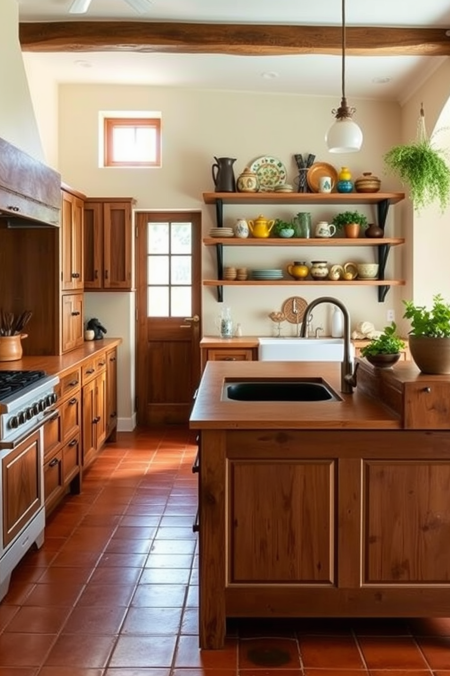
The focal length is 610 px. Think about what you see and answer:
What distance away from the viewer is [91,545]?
319 centimetres

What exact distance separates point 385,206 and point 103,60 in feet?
8.71

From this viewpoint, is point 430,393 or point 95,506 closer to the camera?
point 430,393

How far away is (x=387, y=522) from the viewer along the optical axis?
86.8 inches

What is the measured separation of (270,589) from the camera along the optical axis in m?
2.22

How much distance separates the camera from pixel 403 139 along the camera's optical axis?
213 inches

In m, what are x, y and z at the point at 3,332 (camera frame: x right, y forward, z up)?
(-1.46, 4.02, 0.04)

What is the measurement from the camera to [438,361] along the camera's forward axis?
87.3 inches

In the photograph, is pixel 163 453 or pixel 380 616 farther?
pixel 163 453

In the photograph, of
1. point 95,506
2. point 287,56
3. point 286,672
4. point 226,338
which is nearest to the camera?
point 286,672

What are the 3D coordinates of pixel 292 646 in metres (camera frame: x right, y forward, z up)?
(0.25, 2.26, -1.14)

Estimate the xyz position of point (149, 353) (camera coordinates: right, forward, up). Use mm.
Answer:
(-719, 5795, -148)

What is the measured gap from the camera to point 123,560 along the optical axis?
9.84ft

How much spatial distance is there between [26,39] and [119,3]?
2.64 feet

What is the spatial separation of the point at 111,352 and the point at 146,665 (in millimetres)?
3308

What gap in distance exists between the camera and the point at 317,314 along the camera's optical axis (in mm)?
5541

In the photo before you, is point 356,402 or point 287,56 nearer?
point 356,402

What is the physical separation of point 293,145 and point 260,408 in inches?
148

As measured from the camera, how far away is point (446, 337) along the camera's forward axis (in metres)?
2.21

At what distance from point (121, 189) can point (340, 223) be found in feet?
6.57

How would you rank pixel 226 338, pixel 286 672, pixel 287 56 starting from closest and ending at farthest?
pixel 286 672 < pixel 287 56 < pixel 226 338

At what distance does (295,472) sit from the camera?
7.23ft

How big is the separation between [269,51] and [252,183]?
1206 mm
